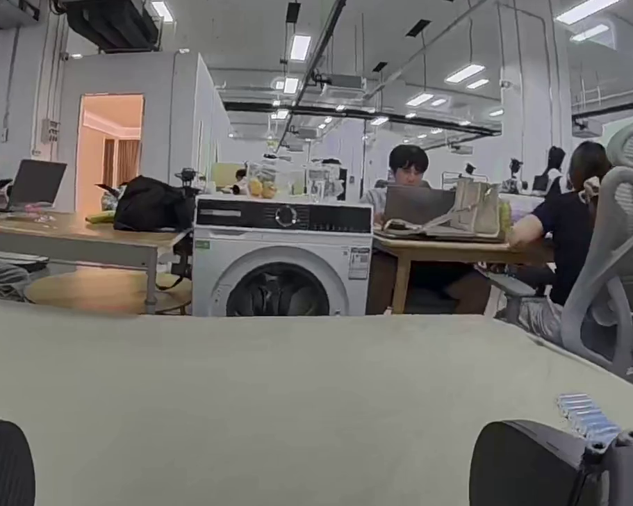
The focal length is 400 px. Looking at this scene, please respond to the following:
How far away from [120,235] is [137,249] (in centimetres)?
6.6

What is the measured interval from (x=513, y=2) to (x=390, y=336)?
275.76 inches

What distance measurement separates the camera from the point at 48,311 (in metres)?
0.783

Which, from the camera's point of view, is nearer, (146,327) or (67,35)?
(146,327)

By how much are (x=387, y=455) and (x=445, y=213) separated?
1.333 meters

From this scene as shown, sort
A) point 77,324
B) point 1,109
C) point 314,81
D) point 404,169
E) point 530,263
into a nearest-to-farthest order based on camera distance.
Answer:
point 77,324
point 530,263
point 404,169
point 1,109
point 314,81

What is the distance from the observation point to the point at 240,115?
286.29 inches

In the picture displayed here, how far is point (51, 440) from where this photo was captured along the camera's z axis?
35.6 cm

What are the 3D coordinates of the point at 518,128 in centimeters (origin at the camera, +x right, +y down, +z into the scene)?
(332.4, -191.9, 572.0)

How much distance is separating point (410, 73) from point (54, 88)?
6.682 meters

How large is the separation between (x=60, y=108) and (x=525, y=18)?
7.851 m

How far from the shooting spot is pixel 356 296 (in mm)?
1340

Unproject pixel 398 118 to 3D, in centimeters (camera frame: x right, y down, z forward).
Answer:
(168.2, -262.3, 748.3)

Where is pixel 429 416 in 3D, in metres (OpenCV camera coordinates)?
(0.168, 0.234, 0.532)

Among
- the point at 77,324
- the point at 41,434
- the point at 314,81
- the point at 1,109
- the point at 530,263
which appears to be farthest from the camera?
the point at 314,81

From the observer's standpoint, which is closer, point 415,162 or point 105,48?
point 415,162

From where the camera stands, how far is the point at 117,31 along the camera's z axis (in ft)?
15.060

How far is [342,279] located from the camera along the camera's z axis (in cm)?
131.7

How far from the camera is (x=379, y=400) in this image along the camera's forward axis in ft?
1.901

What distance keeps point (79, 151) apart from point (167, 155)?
1.481 metres

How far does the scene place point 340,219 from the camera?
1.287 metres

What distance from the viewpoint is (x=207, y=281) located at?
1247mm

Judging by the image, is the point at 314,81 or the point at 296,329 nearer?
the point at 296,329
